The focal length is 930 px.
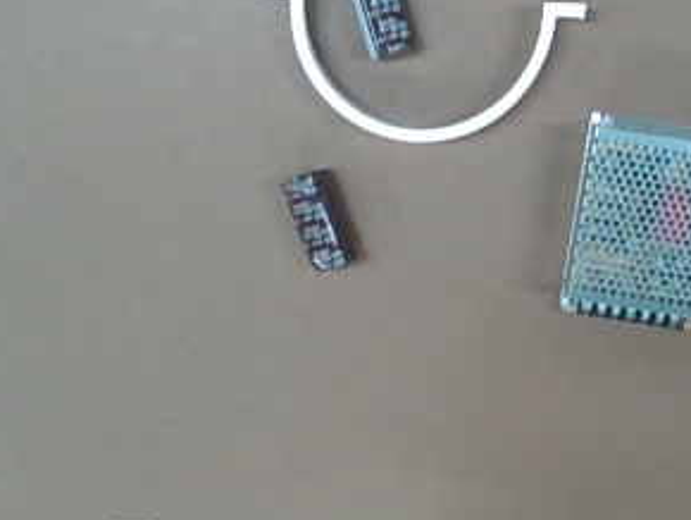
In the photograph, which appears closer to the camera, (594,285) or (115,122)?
(594,285)

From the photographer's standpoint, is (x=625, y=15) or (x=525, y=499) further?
(x=525, y=499)

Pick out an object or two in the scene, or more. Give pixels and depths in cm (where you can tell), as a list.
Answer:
- mesh power supply (663, 225)
- white arch (420, 134): 57.6 cm

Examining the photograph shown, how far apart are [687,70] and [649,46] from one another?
2.9 cm

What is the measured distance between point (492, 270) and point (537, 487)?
0.16 metres

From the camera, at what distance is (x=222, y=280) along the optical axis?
2.098 feet

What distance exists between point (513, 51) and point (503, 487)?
0.30 m

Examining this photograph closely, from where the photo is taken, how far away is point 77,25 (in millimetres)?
617

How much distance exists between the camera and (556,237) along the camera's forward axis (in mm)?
592

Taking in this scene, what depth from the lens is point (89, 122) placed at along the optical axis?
0.63 meters

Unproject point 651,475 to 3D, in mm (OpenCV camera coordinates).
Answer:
(211, 149, 617)

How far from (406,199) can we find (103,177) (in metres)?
0.20

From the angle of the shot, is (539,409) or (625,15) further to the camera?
(539,409)

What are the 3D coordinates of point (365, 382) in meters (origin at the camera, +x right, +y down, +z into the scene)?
(0.016, 0.083, 0.638)

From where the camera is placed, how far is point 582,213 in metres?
0.56

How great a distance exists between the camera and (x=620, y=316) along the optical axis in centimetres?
57.2

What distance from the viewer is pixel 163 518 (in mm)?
687

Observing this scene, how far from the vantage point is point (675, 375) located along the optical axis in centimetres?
59.9
